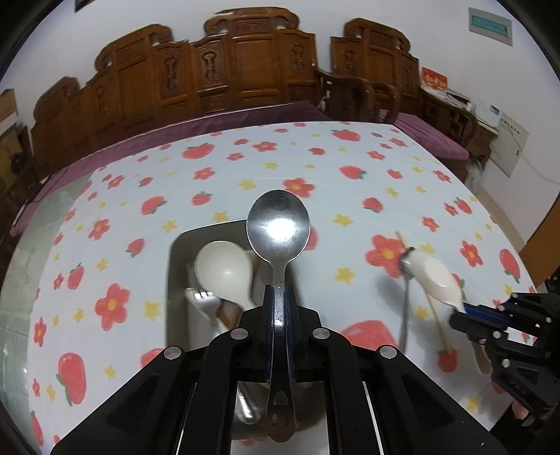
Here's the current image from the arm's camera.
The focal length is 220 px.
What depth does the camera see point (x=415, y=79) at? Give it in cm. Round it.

99 centimetres

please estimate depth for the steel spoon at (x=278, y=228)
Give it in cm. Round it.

14 centimetres

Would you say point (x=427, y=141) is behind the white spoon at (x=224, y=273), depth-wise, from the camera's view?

yes

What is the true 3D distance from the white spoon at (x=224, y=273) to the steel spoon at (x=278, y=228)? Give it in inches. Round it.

4 inches

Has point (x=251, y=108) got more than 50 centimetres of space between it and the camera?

yes

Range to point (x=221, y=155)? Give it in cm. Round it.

44 centimetres

